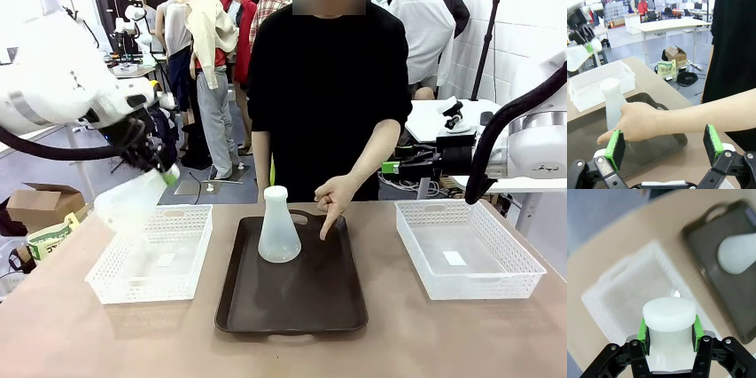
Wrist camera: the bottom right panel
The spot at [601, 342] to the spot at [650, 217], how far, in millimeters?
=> approx 382 millimeters
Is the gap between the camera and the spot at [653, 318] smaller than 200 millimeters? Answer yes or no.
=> Yes
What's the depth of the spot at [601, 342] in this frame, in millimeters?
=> Depth: 362 millimeters.
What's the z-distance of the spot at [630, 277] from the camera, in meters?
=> It's roughly 0.369 meters from the lens.
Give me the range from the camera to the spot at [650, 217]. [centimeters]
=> 37.3 centimeters.
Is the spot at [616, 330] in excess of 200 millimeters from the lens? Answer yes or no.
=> Yes
